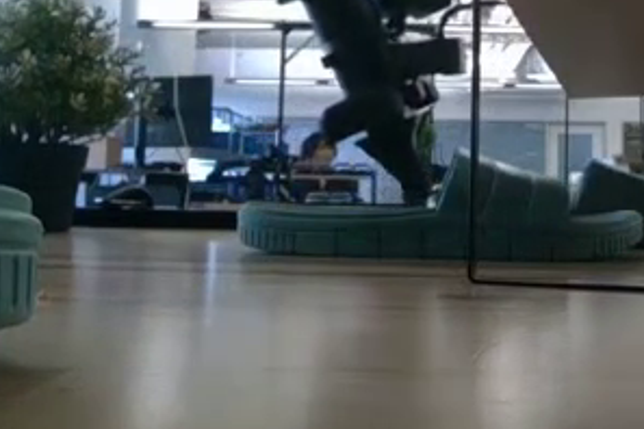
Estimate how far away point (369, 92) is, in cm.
53.7
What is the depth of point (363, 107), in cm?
53.6
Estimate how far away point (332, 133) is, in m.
0.543
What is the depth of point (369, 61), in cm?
60.0
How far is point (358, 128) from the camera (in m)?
0.539
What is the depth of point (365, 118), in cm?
53.7
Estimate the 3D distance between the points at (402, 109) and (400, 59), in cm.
6.4
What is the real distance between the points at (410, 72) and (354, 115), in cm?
8.2
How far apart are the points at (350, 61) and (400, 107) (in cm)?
8.2
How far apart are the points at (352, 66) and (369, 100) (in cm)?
7.7
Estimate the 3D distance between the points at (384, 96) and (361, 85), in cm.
7.3
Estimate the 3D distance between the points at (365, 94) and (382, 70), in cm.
7.0
